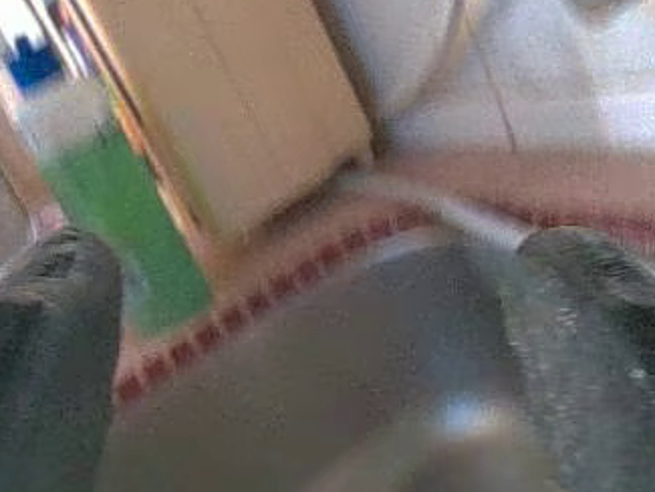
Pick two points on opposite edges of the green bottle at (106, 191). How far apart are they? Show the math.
Actual size ≈ 16.3 cm
Opposite edges: (47, 85), (179, 321)
Apparent size = sqrt((179 - 47)^2 + (321 - 85)^2) = 270 px
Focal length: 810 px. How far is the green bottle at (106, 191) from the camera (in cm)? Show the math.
Depth = focal length * actual size / apparent size = 810 * 16.3 / 270 = 48.9 cm
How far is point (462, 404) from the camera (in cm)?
50.0
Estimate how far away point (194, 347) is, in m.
0.483
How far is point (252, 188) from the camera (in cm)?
55.7
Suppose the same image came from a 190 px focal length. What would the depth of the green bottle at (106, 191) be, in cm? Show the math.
Depth = focal length * actual size / apparent size = 190 * 16.3 / 270 = 11.5 cm
